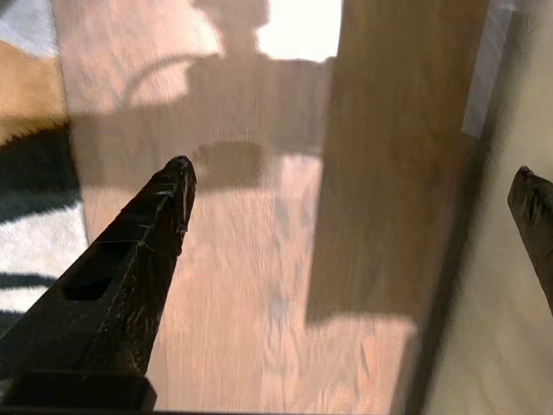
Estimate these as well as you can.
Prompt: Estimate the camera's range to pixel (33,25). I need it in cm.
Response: 42.0

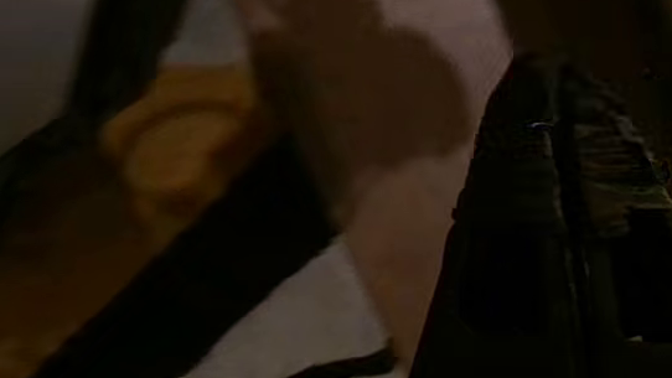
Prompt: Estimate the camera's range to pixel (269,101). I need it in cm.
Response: 62.4

